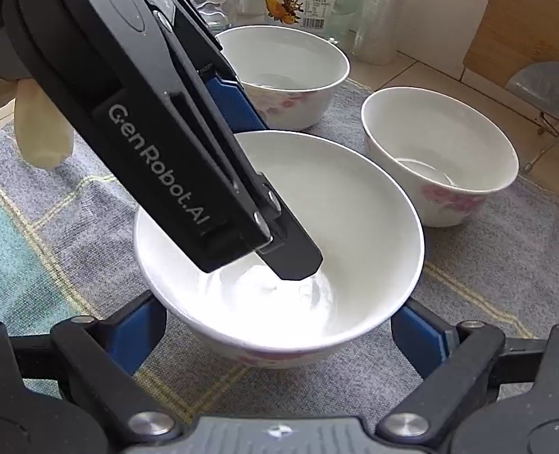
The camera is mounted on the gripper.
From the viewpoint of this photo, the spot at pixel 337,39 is 430 millimeters away.
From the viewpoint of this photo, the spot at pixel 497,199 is 304 millimeters away.
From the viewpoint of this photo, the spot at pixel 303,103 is 277 millimeters away.
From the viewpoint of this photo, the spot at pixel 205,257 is 93 millimeters away.
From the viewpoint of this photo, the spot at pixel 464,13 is 394 millimeters away.
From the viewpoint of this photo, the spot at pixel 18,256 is 212 millimeters away.
